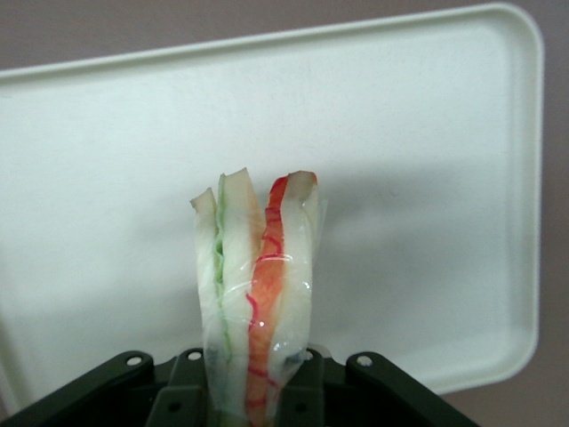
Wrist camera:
The z-distance from the camera to the tray at <428, 179> is nine inches.
The range offset of the point at <37, 15> beyond the sandwich at <257, 286> is three inches.
Measured from the camera, the point at <379, 224> is nine inches away.
The camera sees the point at <516, 267> at a depth of ten inches.
The estimated depth of the point at <508, 153> from the camera is nine inches.
The point at <406, 277> is at a depth of ten inches.
The point at <534, 321> lies at roughly eleven inches from the camera.
